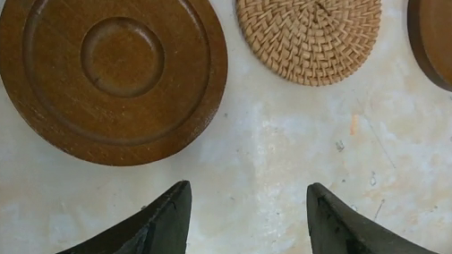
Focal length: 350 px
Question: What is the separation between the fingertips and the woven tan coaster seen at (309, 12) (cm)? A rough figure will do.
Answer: 12 cm in a straight line.

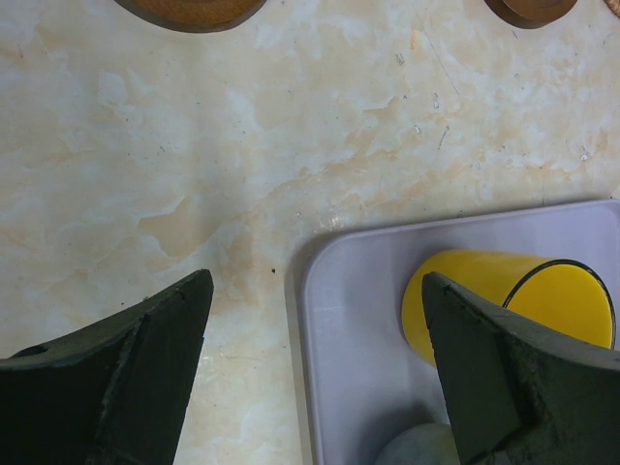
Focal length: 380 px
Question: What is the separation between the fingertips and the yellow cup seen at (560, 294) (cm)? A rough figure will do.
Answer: 16 cm in a straight line.

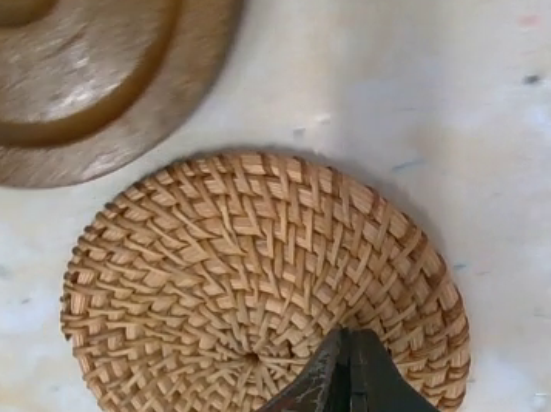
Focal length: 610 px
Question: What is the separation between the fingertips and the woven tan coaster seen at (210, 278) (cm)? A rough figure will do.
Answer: 4 cm in a straight line.

